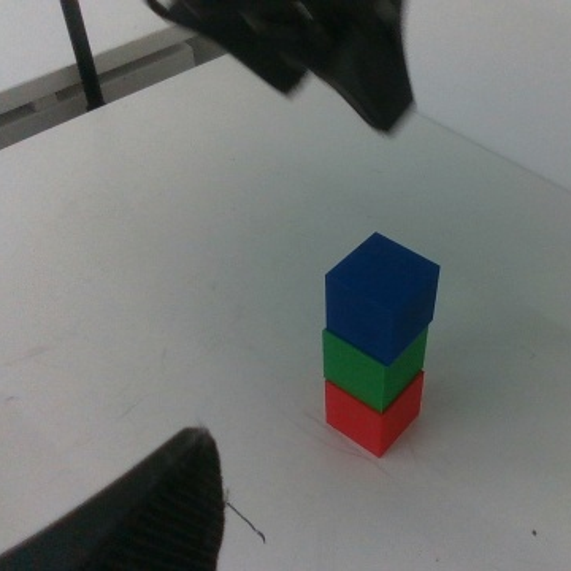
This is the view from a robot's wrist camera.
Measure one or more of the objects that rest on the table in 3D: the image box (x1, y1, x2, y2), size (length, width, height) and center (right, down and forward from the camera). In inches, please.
- red cube: [325, 371, 423, 457]; [2.7, 1.4, 1.6]; [2.5, 3.7, 19.7] in

